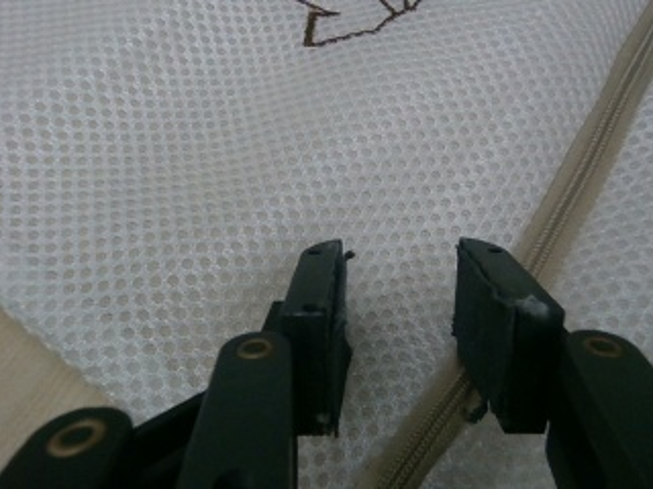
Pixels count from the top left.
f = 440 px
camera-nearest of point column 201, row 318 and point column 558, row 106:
point column 201, row 318
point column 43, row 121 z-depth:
4.9in
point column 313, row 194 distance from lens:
4.6in
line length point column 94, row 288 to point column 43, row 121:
2.1in
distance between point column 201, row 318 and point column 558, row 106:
4.9in
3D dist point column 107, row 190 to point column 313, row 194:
2.1in
